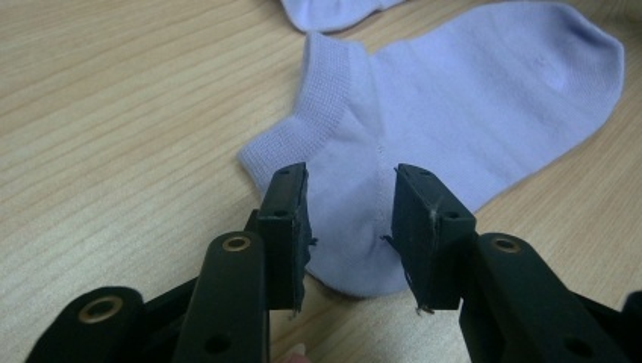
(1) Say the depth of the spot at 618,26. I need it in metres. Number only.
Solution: 0.196
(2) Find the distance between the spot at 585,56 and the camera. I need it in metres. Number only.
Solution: 0.167
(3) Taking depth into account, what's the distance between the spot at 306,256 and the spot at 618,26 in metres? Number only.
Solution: 0.240
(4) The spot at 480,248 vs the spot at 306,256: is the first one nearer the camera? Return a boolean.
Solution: True
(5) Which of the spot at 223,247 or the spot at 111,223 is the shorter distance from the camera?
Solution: spot at 223,247
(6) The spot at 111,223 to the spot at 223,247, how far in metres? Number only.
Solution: 0.062
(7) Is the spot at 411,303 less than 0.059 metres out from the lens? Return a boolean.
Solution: False
